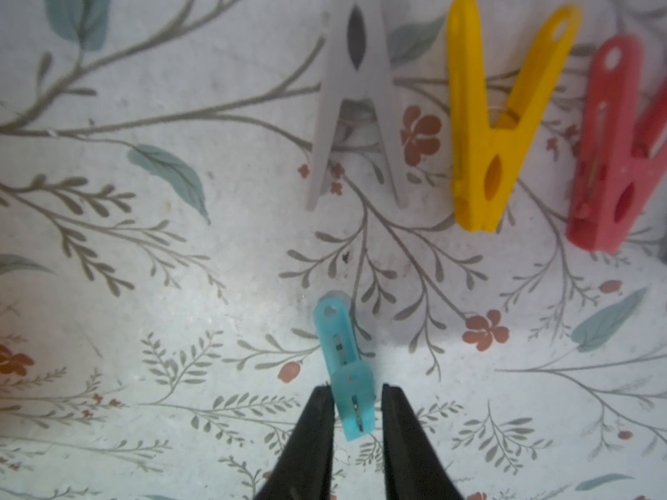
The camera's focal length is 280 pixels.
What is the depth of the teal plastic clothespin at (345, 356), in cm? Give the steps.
Real size: about 5.1 cm
Edge pixels: (329, 292), (365, 434)
Size in pixels = sqrt((365 - 329)^2 + (434 - 292)^2) = 146 px
Distance from the camera = focal length * real size / size in pixels = 280 * 5.1 / 146 = 9.8 cm
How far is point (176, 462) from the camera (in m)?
0.128
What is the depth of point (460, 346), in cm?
11.4
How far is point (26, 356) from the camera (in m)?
0.104
